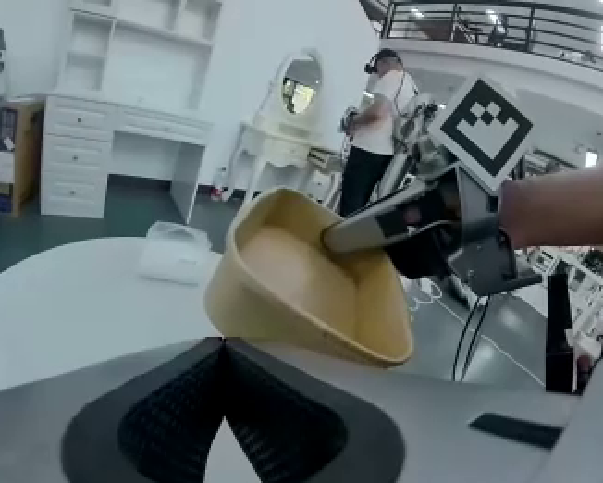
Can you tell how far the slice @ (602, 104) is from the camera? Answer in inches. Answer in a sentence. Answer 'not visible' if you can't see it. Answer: not visible
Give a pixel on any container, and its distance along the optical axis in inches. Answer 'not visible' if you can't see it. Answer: (307, 284), 9.3 in
